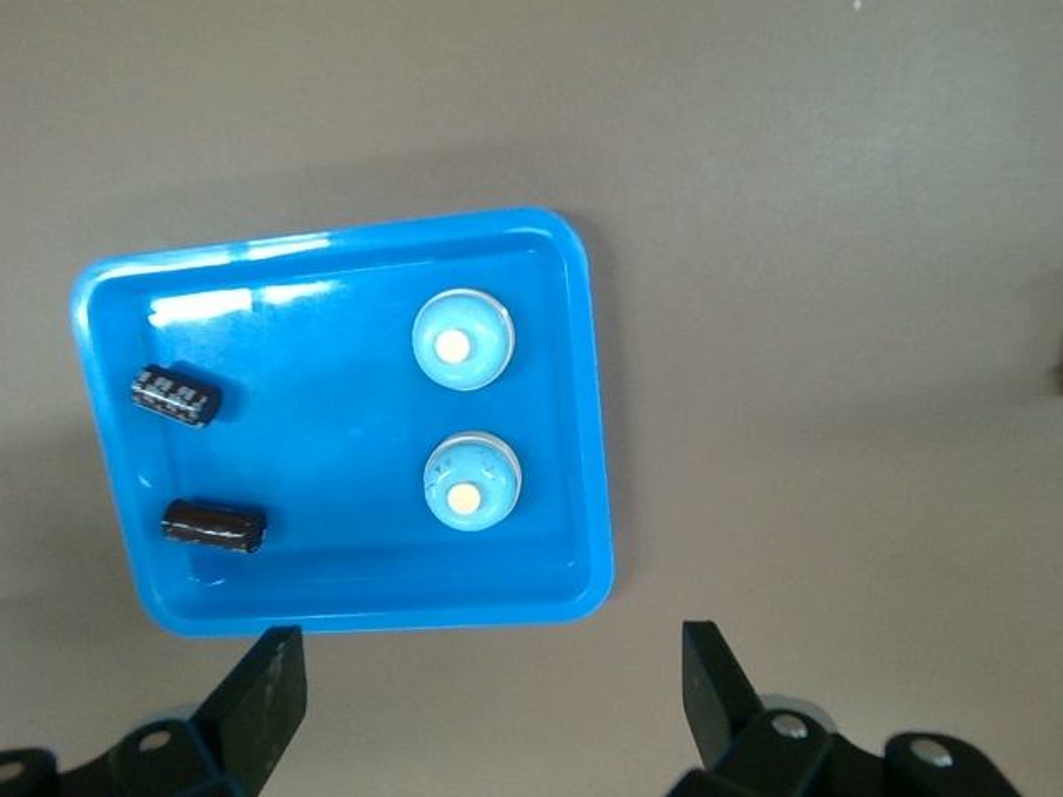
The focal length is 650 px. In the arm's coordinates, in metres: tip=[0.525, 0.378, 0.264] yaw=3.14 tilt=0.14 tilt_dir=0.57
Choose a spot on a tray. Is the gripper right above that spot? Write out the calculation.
Tray: pixel (590, 415)
Spot straight below the gripper: (563, 415)
Gap right in the picture ≈ 0.018 m
Gap up in the picture ≈ 0.006 m
Picture right, in the arm's axes = (cos(yaw), sin(yaw)) = (cos(3.14), sin(3.14)) = (-1.000, 0.002)
Picture up, in the arm's axes = (-sin(yaw), cos(yaw)) = (-0.002, -1.000)
Move = gap right × picture right + gap up × picture up = 0.018 × (-1.000, 0.002) + 0.006 × (-0.002, -1.000) = (-0.018, -0.006) m
Goal = tip + move = (0.525, 0.378) + (-0.018, -0.006) = (0.507, 0.372) m
Distance to move = √((-0.018)² + (-0.006)²) = 0.019 m
Lined up (within 0.02 m)? 0.019 < 0.02, so yes
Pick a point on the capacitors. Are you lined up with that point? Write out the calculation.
Capacitors: pixel (216, 527)
Spot straight below the gripper: (563, 415)
Gap right in the picture ≈ -0.229 m
Gap up in the picture ≈ -0.072 m
Picture right, in the arm's axes = (cos(yaw), sin(yaw)) = (cos(3.14), sin(3.14)) = (-1.000, 0.002)
Picture up, in the arm's axes = (-sin(yaw), cos(yaw)) = (-0.002, -1.000)
Move = gap right × picture right + gap up × picture up = -0.229 × (-1.000, 0.002) + (-0.072) × (-0.002, -1.000) = (0.229, 0.072) m
Goal = tip + move = (0.525, 0.378) + (0.229, 0.072) = (0.754, 0.450) m
Distance to move = √(0.229² + 0.072²) = 0.240 m
Lined up (within 0.02 m)? 0.240 ≥ 0.02, so no
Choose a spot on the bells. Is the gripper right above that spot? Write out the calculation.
Bells: pixel (457, 342)
Spot straight below the gripper: (563, 415)
Gap right in the picture ≈ -0.059 m
Gap up in the picture ≈ 0.051 m
Picture right, in the arm's axes = (cos(yaw), sin(yaw)) = (cos(3.14), sin(3.14)) = (-1.000, 0.002)
Picture up, in the arm's axes = (-sin(yaw), cos(yaw)) = (-0.002, -1.000)
Move = gap right × picture right + gap up × picture up = -0.059 × (-1.000, 0.002) + 0.051 × (-0.002, -1.000) = (0.059, -0.051) m
Goal = tip + move = (0.525, 0.378) + (0.059, -0.051) = (0.584, 0.327) m
Distance to move = √(0.059² + (-0.051)²) = 0.078 m
Lined up (within 0.02 m)? 0.078 ≥ 0.02, so no
